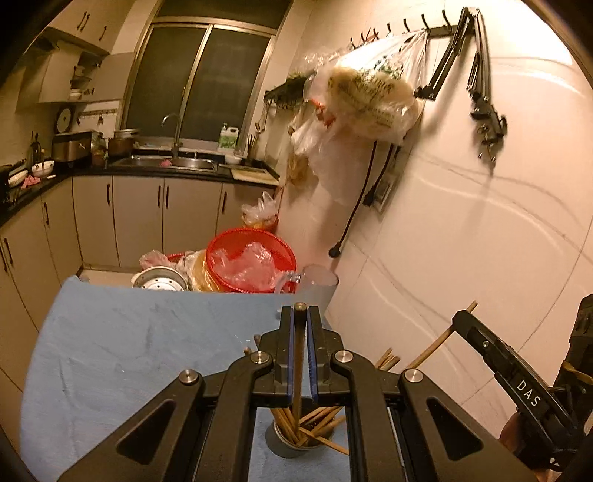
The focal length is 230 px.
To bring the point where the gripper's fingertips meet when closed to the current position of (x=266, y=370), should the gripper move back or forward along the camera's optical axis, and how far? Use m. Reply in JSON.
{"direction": "back", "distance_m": 0.055}

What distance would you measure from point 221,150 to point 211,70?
740 mm

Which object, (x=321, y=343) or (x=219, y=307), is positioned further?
(x=219, y=307)

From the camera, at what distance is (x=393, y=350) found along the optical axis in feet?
1.578

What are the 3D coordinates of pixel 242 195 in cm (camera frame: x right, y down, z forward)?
(-32.8, -36.4, 134.4)

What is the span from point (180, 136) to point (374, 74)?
1740 mm

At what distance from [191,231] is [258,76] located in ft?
4.483

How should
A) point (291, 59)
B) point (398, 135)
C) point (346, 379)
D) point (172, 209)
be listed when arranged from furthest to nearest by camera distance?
point (291, 59) > point (172, 209) > point (398, 135) > point (346, 379)

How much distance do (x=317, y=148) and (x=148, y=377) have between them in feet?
2.190

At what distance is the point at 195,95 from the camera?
1.384 meters

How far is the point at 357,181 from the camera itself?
60.3cm

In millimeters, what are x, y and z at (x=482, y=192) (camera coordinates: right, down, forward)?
(340, -112, 300)

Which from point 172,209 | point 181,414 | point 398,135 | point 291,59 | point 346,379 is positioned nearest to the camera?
point 181,414

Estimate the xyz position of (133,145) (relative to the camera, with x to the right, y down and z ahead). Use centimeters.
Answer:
(-129.0, -87.0, 131.1)

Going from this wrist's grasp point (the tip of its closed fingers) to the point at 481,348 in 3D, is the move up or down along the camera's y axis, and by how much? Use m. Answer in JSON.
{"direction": "down", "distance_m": 0.035}

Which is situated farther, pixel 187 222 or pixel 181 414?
pixel 187 222

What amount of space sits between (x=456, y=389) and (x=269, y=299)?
0.491 meters

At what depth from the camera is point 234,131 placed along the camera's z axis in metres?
1.599

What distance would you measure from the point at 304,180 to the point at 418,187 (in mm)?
636

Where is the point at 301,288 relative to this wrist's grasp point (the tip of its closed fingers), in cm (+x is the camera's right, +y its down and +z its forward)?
(1.2, 3.3, 32.8)

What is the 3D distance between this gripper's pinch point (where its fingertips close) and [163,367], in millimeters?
344

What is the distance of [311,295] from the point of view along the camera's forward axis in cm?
45.2

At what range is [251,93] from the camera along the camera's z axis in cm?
152.8

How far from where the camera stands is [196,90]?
135.9 cm

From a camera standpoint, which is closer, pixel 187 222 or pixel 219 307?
pixel 219 307

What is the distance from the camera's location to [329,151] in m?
0.577

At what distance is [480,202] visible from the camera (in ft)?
1.005
